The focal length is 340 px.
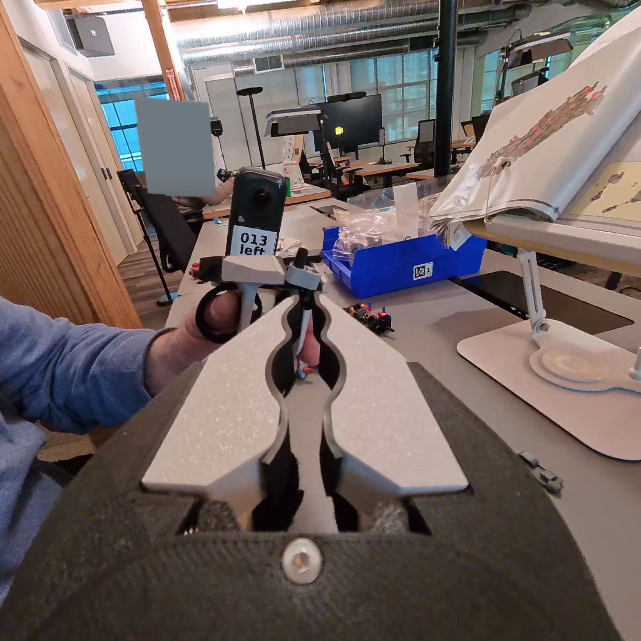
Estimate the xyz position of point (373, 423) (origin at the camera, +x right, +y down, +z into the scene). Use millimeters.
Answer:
(12, 24, 76)

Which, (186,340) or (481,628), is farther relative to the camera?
(186,340)

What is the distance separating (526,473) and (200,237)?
5.183 feet

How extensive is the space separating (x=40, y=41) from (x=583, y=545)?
5.719 m

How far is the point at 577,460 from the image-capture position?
309mm

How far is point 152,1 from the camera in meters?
3.957

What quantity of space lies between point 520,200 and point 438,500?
0.373 meters

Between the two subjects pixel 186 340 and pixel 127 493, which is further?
pixel 186 340

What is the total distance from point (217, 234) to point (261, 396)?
152.6 centimetres

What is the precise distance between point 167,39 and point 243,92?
101.7 centimetres

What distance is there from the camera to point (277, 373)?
97mm

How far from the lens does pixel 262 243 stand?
0.304m

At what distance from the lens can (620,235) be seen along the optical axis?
0.282 metres

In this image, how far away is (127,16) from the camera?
4.829m

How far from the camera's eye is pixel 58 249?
2.076 ft

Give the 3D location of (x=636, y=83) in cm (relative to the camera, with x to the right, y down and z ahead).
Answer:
(28.4, -21.3, 32.4)

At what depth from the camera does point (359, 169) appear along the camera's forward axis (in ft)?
15.201

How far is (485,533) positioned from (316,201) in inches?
79.63

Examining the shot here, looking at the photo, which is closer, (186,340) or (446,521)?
(446,521)

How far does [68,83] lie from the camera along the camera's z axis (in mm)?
4058

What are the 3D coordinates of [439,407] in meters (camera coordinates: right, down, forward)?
(0.028, 0.021, 0.082)
